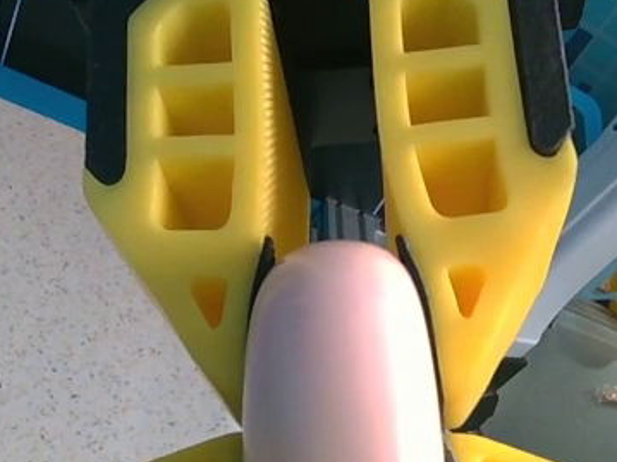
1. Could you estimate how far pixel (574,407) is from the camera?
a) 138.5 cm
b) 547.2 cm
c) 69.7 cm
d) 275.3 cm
c) 69.7 cm
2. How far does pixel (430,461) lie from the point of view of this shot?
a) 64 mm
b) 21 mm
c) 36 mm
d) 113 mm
a) 64 mm
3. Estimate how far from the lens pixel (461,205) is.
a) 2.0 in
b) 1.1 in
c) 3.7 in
c) 3.7 in
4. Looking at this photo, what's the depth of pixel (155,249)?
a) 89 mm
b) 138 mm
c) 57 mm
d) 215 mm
a) 89 mm
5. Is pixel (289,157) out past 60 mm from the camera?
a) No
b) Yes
b) Yes
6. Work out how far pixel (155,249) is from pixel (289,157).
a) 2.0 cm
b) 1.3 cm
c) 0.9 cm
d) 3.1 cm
d) 3.1 cm
